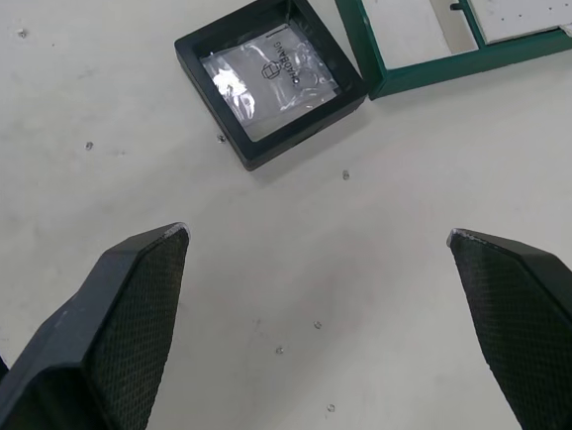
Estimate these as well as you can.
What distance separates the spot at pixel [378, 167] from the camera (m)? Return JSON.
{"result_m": 0.197}
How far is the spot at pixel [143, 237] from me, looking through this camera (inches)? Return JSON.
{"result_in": 3.4}
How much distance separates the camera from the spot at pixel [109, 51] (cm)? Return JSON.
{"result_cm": 19.4}
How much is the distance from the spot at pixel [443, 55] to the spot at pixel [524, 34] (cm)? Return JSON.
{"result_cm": 4.2}
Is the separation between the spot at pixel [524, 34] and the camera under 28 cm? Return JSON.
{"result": true}
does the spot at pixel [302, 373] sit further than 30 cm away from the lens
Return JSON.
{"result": false}
